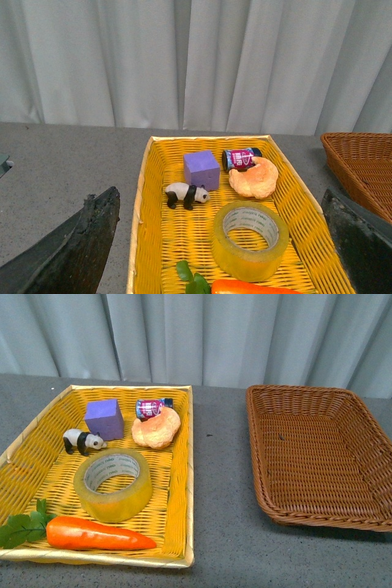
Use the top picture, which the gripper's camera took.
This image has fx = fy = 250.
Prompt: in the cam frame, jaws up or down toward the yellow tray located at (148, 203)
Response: Down.

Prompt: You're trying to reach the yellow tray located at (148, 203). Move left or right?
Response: Left.

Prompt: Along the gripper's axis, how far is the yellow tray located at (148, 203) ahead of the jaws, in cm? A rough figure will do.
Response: 23cm.

